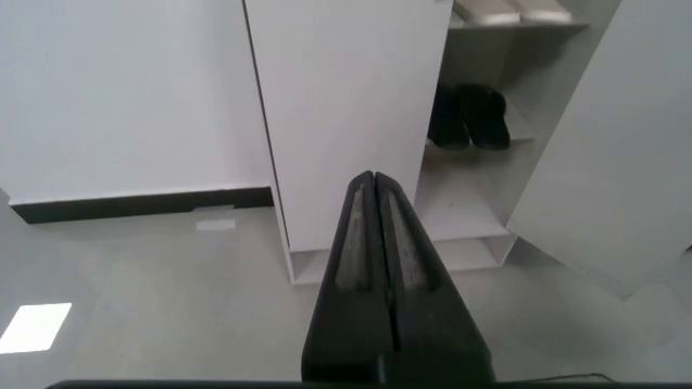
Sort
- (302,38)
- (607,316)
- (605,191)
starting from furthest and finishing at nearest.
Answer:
(607,316), (605,191), (302,38)

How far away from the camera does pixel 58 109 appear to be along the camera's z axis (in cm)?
73.2

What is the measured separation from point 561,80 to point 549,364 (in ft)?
1.77

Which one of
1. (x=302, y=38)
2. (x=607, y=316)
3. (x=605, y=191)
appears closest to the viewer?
(x=302, y=38)

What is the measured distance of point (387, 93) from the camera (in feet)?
1.59

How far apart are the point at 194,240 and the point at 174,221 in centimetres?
9.3

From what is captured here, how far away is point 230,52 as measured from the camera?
27.27 inches

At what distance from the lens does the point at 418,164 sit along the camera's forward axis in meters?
0.59

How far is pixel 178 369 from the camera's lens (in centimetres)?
69.3

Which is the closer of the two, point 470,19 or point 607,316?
point 470,19

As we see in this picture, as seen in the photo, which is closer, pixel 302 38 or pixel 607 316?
pixel 302 38

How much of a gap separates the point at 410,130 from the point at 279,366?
0.52 meters

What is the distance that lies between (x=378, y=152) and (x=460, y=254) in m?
0.43

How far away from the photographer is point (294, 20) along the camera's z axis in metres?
0.40

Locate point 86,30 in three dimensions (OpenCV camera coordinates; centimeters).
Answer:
(-46.4, -29.2, 63.8)

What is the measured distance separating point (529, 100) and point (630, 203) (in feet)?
0.81

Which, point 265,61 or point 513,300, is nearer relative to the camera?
point 265,61

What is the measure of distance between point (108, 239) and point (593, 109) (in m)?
1.07

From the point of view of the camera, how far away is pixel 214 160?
0.87 meters

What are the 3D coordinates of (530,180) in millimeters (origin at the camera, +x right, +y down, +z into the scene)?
(341, -25, 659)

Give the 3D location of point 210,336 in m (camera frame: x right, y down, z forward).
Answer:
(-0.282, 0.295, 0.739)

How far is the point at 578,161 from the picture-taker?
1.897 feet

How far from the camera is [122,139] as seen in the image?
79.9 cm
